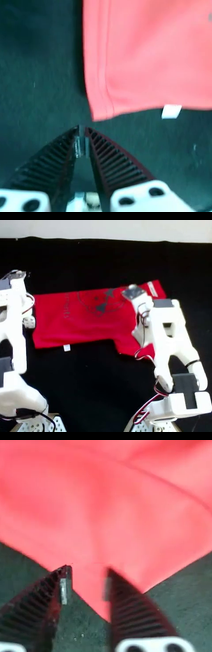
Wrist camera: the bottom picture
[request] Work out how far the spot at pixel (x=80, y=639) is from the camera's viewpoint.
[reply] 0.194 m.
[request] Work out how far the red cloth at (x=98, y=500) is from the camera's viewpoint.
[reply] 0.144 m.
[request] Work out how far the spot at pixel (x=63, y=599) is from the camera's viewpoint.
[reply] 0.125 m.
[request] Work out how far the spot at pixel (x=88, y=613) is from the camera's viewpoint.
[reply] 0.183 m.
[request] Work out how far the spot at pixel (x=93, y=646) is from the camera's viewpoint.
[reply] 0.198 m.
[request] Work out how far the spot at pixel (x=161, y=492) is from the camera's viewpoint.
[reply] 0.146 m.
